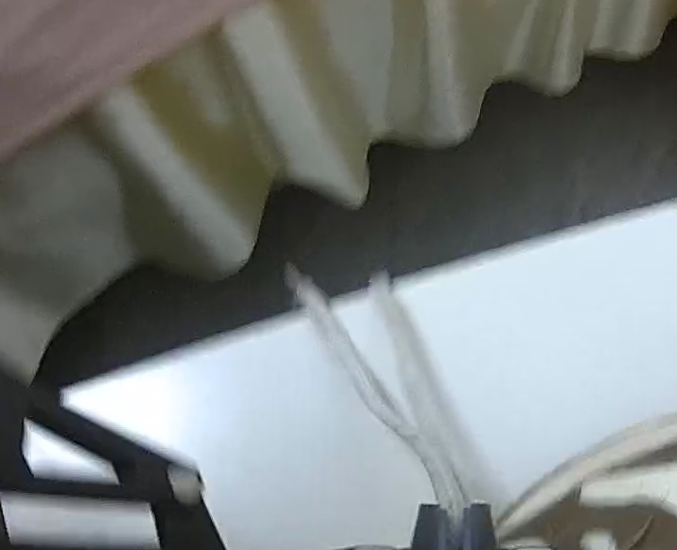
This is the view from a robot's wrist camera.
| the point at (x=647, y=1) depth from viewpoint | 610 mm |
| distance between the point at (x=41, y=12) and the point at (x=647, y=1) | 545 mm |
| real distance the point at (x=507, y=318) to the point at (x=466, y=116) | 359 mm |
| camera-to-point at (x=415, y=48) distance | 540 mm |
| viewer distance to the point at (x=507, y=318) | 291 mm |
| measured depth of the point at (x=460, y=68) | 568 mm |
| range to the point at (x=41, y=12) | 357 mm |
